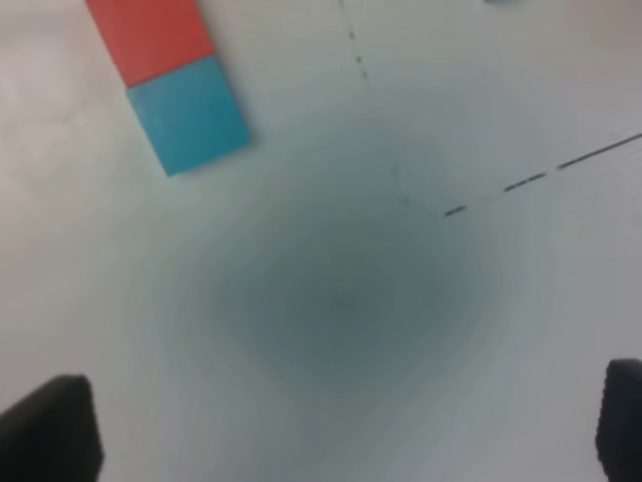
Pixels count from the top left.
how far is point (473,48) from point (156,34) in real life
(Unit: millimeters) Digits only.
172
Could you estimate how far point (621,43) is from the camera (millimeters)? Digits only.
361
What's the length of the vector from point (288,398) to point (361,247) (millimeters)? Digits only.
96
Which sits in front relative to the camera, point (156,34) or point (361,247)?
point (156,34)
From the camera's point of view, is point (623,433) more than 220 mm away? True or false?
False
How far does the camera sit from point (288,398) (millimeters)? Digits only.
347
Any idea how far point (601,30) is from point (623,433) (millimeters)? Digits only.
313
